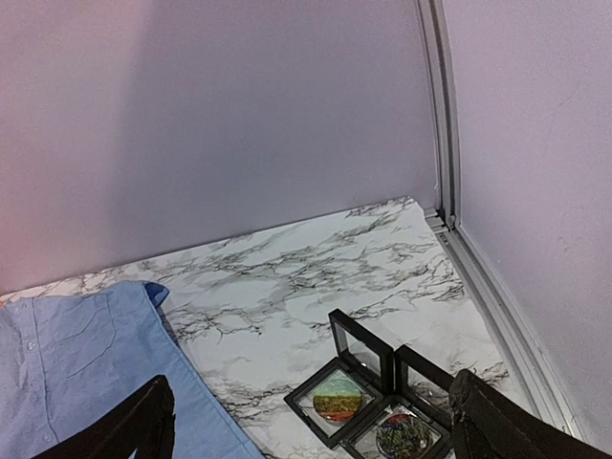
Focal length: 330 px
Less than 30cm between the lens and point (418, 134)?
no
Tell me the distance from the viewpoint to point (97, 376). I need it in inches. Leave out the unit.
13.0
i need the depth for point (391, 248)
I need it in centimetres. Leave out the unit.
43.9
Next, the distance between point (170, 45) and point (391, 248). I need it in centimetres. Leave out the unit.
42.5
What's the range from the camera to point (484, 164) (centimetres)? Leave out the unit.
38.0
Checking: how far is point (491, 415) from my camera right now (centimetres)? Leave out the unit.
6.6
